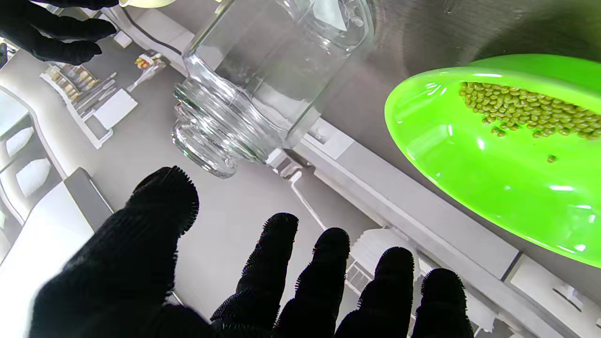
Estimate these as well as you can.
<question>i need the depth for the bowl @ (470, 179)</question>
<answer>It's about 222 mm away.</answer>
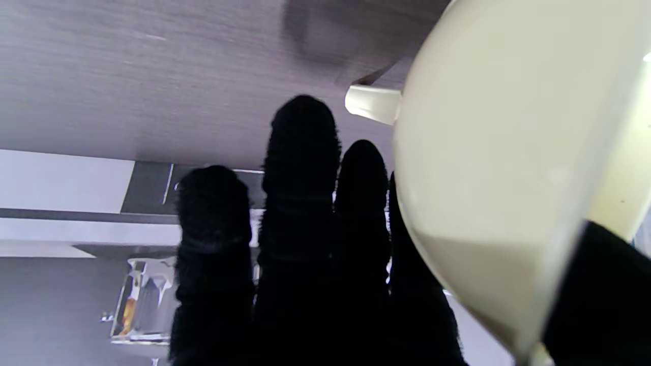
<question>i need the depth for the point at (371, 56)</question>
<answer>It's about 118 mm away.</answer>
